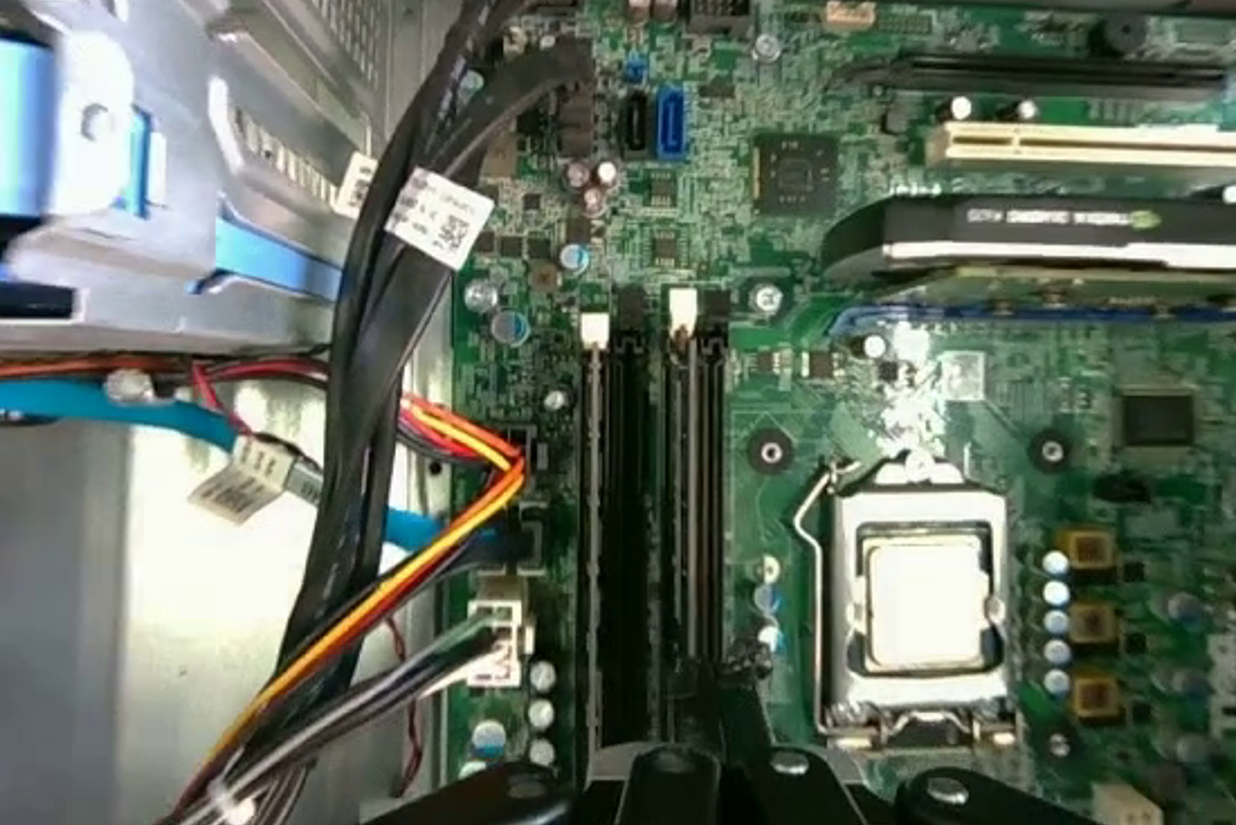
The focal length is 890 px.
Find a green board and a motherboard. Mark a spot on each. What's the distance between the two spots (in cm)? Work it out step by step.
Green board: at (969, 385), depth ~ 23.2 cm
Motherboard: at (913, 340), depth ~ 23.1 cm
Difference in the image plane ~ 1.9 cm
Depth difference = 23.2 - 23.1 = 0.1 cm
Distance = sqrt(difference in the image plane**2 + depth difference**2) = sqrt(1.9**2 + 0.1**2) = 1.9 cm
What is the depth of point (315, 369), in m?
0.168
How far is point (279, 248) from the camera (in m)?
0.150
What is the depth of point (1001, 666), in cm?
22.2
